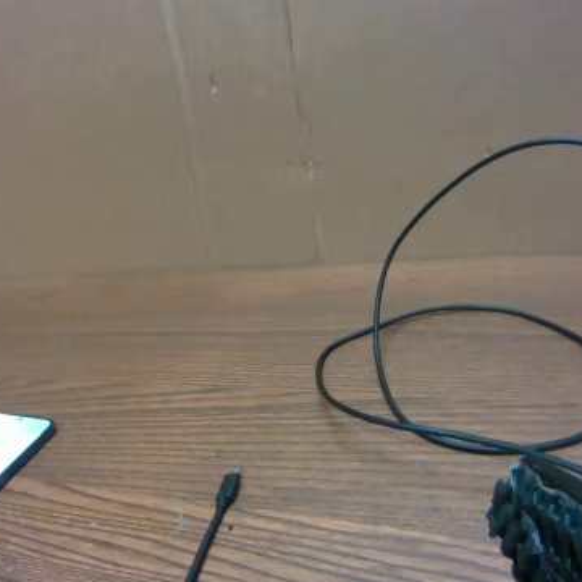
Which way must you shift to be aligned with the phone at 10,437: left or right? Tell me briefly.
Answer:
Left!
How far past the fingertips, in the pointing direction, is the phone at 10,437? Report lengths in millimeters. Tell me briefly.
Answer:
269 millimetres ahead.
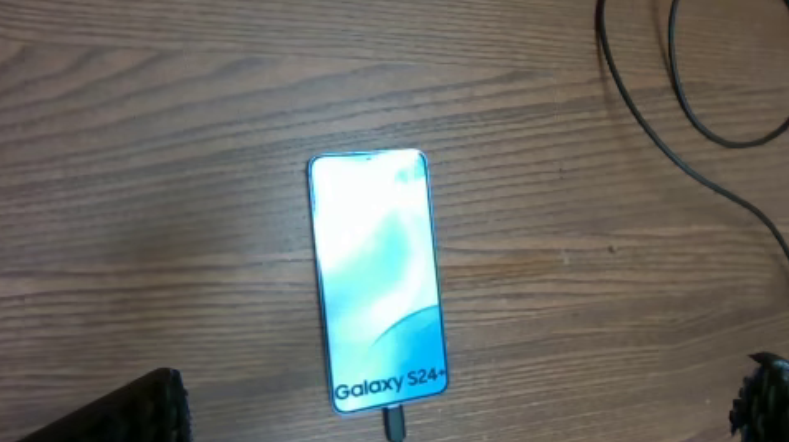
Which way must you shift to be aligned with the phone at 372,197: left or right? Tell me briefly.
Answer:
Left!
How far past the fingertips, in the pointing direction, is the phone at 372,197? Report lengths in millimeters. Tell me briefly.
Answer:
235 millimetres ahead.
